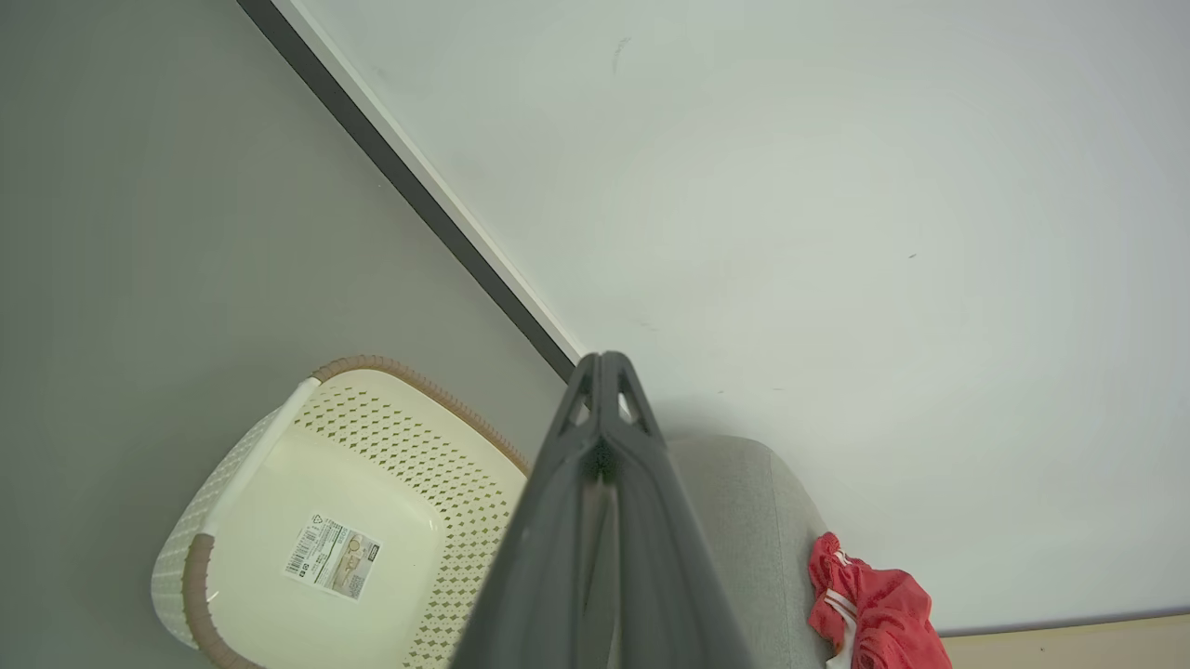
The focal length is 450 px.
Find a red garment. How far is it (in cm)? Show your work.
Pixel: (874, 600)
Edge pixels: (816, 600), (930, 600)
Apparent size = 930 - 816 = 114 px
Actual size ~ 13.5 cm
Distance from the camera = focal length * actual size / apparent size = 450 * 13.5 / 114 = 53.3 cm
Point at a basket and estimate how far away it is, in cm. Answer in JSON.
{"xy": [328, 551], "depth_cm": 43.1}
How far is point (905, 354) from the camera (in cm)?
69.4
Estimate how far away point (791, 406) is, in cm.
80.4
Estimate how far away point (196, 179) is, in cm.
41.0
